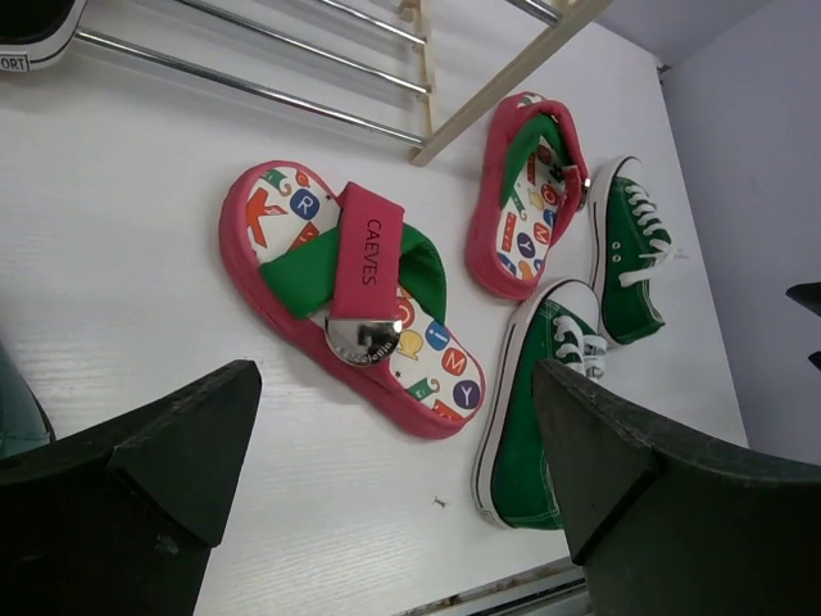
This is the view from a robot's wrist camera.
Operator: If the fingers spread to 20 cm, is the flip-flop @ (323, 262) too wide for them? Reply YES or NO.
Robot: NO
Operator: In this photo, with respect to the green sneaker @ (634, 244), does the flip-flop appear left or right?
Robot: left
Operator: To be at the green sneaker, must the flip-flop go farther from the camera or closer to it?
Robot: farther
